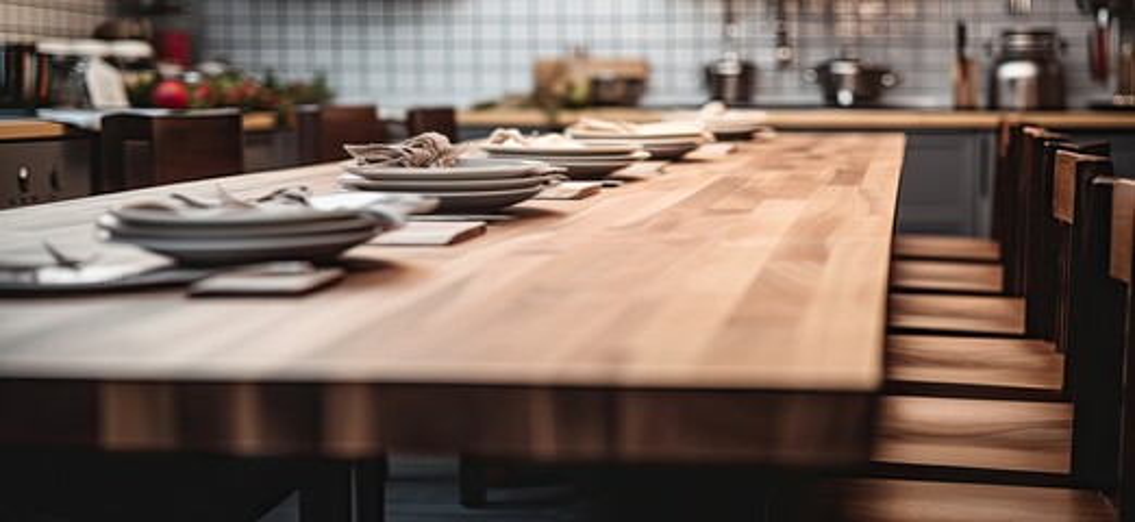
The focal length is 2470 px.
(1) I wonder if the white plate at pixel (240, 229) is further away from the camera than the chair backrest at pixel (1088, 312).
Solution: no
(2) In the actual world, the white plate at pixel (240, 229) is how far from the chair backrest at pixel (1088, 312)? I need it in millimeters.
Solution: ~1025 mm
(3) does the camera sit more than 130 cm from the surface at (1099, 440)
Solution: yes
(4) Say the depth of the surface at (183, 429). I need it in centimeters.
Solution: ~207.8 cm
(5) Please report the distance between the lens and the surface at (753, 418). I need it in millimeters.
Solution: ~2005 mm
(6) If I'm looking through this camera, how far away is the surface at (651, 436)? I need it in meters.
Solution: ~2.022 m
